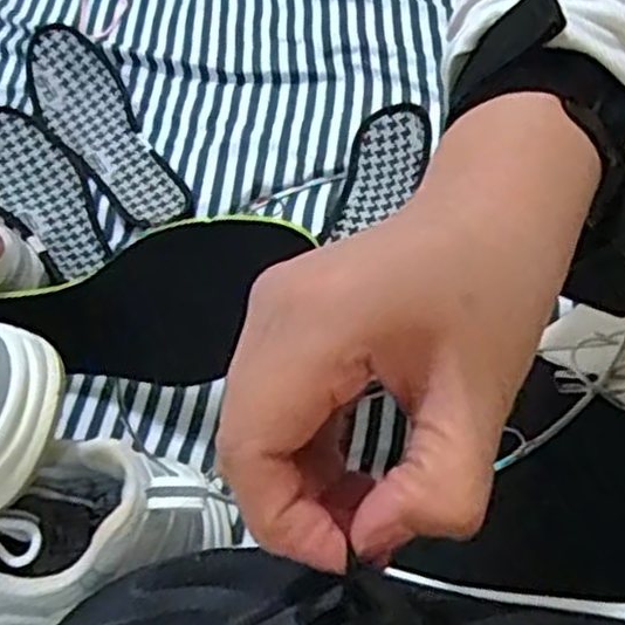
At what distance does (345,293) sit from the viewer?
0.224 meters

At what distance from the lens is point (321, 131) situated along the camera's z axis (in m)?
0.685

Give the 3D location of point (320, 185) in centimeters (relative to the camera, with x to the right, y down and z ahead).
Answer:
(0.6, -9.7, 66.7)

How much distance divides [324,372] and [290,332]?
13mm

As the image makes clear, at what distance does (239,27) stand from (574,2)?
1.708 ft

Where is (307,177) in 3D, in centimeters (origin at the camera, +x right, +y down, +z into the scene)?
(-0.4, -10.4, 67.1)

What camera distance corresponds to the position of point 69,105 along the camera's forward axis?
710mm

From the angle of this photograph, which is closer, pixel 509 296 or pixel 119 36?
pixel 509 296

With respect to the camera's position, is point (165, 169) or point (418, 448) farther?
point (165, 169)

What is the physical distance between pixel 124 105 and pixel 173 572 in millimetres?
440

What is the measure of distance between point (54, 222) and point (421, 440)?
48.0 cm

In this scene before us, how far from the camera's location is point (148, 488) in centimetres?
43.1

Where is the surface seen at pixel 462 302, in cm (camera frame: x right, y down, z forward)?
(3.9, -0.3, 23.6)

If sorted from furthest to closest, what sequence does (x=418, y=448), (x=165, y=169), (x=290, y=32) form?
(x=290, y=32), (x=165, y=169), (x=418, y=448)

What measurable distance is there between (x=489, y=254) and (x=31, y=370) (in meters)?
0.274

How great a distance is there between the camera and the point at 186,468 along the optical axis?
1.749ft

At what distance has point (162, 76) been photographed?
2.400 feet

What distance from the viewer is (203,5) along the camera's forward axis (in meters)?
0.782

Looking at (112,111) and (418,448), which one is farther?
(112,111)

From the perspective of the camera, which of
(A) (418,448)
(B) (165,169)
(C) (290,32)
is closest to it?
(A) (418,448)

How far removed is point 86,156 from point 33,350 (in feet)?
0.925

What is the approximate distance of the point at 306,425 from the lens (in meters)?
0.222

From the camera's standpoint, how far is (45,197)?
2.169ft
